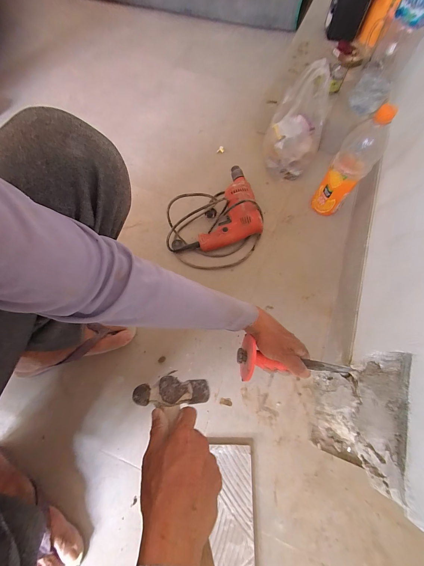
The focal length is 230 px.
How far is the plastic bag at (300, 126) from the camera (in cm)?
63.7
